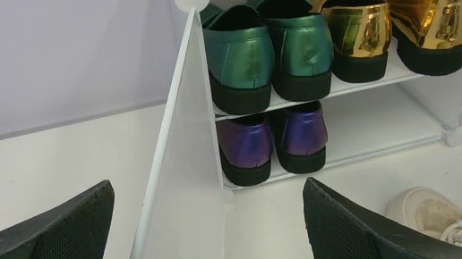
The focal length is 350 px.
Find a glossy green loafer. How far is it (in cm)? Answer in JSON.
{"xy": [236, 40], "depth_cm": 40.2}
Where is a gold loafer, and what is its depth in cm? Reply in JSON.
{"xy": [432, 20], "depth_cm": 43.8}
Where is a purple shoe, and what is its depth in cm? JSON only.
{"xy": [244, 137], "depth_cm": 49.5}
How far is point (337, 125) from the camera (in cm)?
62.2
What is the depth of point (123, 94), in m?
0.736
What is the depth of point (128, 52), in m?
0.678
